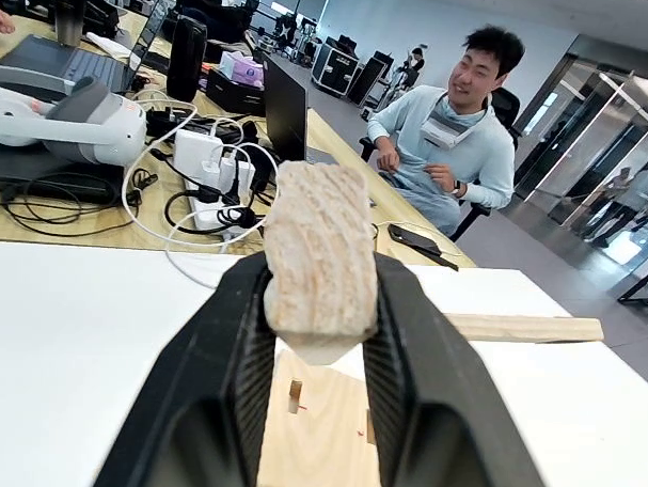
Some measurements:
Q1. Compute the norm of the vector from the wooden leg at (317,252) to the wooden desk at (78,239). A rough figure will do.
A1. 47 cm

Q2. What distance is pixel (196,286) from the camera at? A rough figure will do.
A2. 44 cm

Q3. If you stretched a string from pixel (77,50) straight to pixel (32,157), how long would it be? A rough figure will do.
A3. 69 cm

Q4. From the camera's point of view, is pixel (341,471) or the wooden leg at (317,252) farther away?
A4. pixel (341,471)

Q5. If I'm looking through this camera, how far away is the wooden desk at (78,239)? A rough figure will do.
A5. 42 cm

